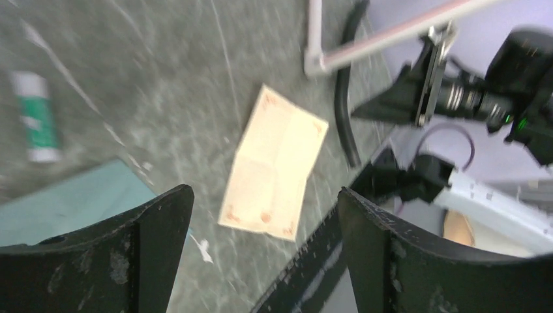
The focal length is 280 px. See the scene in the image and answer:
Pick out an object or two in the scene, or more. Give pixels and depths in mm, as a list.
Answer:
- small green-and-white tube (35, 117): 255 mm

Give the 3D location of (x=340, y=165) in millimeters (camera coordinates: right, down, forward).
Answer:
(127, 15, 556)

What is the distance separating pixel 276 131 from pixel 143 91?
19.9 cm

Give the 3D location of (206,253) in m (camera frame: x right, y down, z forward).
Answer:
(-0.092, 0.126, 0.371)

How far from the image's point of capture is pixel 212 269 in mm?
375

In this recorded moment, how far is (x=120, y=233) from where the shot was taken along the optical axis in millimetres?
84

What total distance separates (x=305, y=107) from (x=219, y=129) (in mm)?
178

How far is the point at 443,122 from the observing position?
0.74m

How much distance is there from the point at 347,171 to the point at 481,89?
0.879ft

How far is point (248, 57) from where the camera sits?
432 millimetres

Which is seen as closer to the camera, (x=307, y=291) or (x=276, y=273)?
(x=276, y=273)

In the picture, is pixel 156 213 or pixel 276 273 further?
pixel 276 273

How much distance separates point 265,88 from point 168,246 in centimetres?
34.7

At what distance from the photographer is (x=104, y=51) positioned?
30.9 cm

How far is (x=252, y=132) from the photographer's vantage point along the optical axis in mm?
424

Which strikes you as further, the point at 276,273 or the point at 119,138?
the point at 276,273

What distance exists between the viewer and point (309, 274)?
1.587 ft

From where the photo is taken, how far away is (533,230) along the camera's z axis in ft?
1.45
